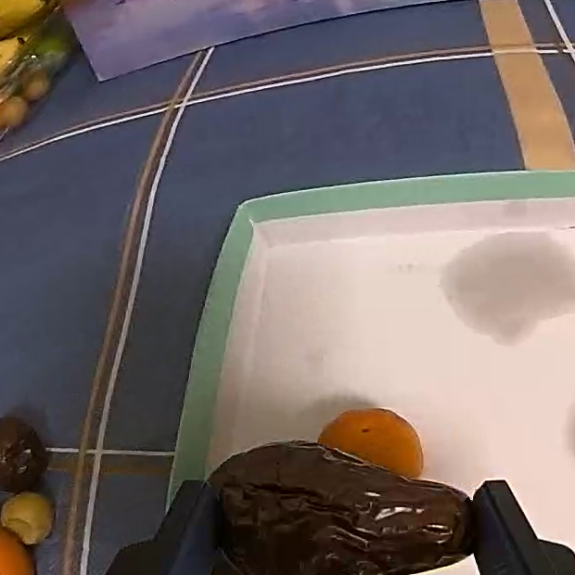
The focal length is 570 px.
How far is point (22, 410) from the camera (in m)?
0.256
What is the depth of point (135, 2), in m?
0.335
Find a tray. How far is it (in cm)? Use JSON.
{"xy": [519, 314], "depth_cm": 21.2}
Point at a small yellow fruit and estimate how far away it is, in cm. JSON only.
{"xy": [25, 515], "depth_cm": 20.7}
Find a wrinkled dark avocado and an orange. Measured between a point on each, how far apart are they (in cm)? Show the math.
Wrinkled dark avocado: pixel (313, 519), depth ~ 10.7 cm
Orange: pixel (376, 436), depth ~ 17.7 cm
Difference across the image ~ 1.7 cm
Depth difference = 17.7 - 10.7 = 7.0 cm
Total distance = sqrt(difference across the image**2 + depth difference**2) = sqrt(1.7**2 + 7.0**2) = 7.2 cm
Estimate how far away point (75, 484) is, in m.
0.230
